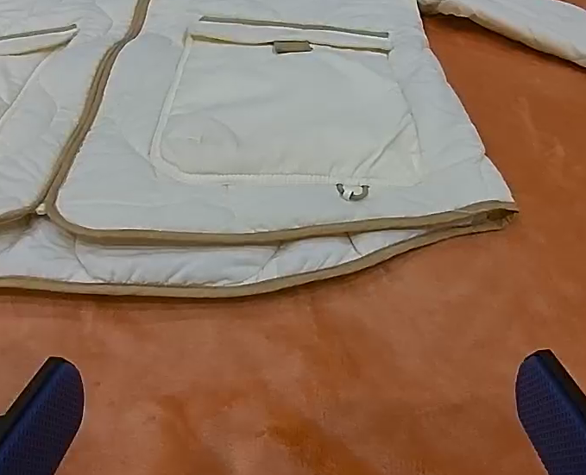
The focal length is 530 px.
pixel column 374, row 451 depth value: 19 cm
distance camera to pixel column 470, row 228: 27 cm
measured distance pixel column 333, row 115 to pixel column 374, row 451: 19 cm
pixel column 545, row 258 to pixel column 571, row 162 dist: 10 cm
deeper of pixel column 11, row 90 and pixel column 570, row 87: pixel column 570, row 87
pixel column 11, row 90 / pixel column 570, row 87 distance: 44 cm
